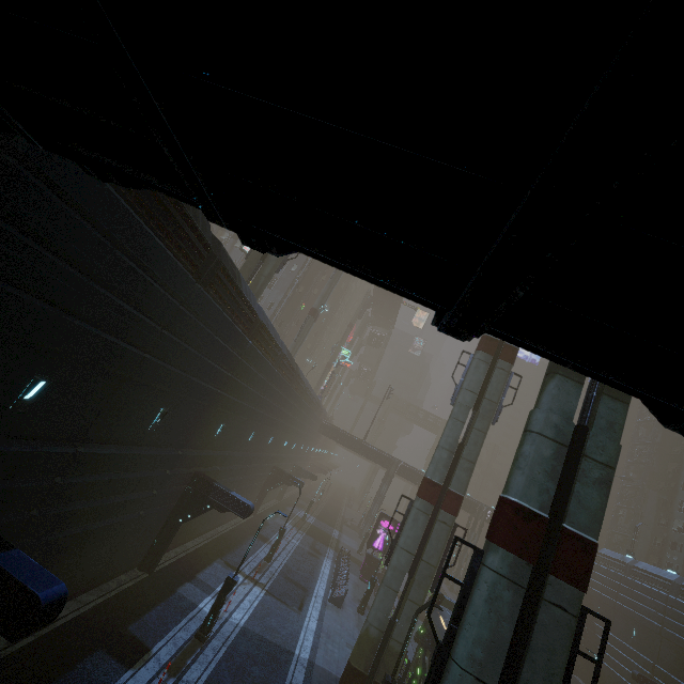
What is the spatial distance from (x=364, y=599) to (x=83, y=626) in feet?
61.6

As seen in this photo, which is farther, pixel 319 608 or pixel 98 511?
pixel 319 608

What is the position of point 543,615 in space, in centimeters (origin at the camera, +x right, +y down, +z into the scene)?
(441, 597, 748)

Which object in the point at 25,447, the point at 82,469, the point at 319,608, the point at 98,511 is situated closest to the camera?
the point at 25,447

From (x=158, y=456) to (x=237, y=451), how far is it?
34.5 feet

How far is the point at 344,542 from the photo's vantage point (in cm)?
4188

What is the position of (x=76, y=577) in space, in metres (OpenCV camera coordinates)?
(-9.90, 8.78, 12.74)

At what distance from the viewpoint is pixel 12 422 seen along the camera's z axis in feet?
25.9

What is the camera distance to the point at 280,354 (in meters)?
23.4

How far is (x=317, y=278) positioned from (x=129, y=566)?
42.6 m

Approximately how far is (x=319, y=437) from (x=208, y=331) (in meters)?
48.1

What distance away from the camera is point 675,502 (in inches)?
2061

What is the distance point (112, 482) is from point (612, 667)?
166 ft

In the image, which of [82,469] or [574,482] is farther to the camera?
[82,469]

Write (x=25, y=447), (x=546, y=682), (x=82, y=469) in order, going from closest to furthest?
1. (x=546, y=682)
2. (x=25, y=447)
3. (x=82, y=469)

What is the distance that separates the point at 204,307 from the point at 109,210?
200 inches

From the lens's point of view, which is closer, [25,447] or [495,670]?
[495,670]

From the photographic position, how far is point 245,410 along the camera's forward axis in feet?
67.9

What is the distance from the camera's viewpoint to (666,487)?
56.2 meters

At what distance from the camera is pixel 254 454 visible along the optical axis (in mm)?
27109

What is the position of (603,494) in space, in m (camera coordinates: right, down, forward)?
(6.26, 3.65, 8.20)

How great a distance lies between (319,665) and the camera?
16625mm

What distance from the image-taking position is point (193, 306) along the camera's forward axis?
1180 cm
